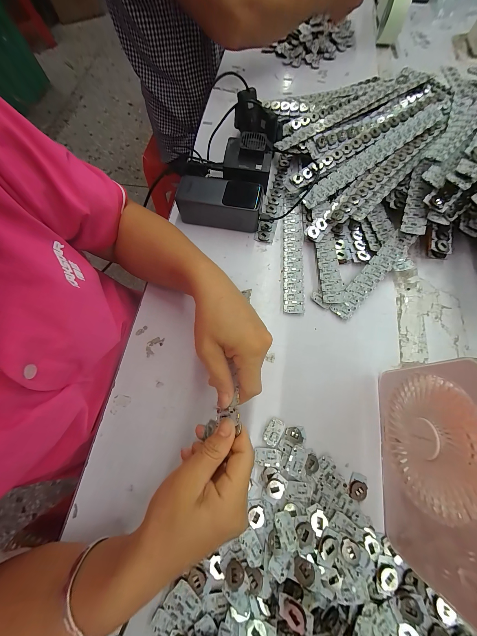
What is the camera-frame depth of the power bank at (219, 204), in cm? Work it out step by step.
Opposite edges: (175, 196), (260, 209)
True size across the line of sight ≈ 13.7 cm
Size in the image = √((260 - 175)² + (209 - 196)²) = 86 px
Focal length ≈ 220 px
Depth = focal length · true size / size in the image = 220 · 13.7 / 86 = 35.0 cm
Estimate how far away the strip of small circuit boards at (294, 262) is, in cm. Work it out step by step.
Opposite edges: (291, 197), (293, 314)
True size across the line of sight ≈ 18.4 cm
Size in the image = √((293 - 291)² + (314 - 197)²) = 117 px
Depth = focal length · true size / size in the image = 220 · 18.4 / 117 = 34.6 cm
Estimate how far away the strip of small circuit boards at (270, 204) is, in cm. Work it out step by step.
Opposite edges: (287, 156), (263, 242)
True size across the line of sight ≈ 15.5 cm
Size in the image = √((287 - 263)² + (242 - 156)²) = 89 px
Depth = focal length · true size / size in the image = 220 · 15.5 / 89 = 38.3 cm
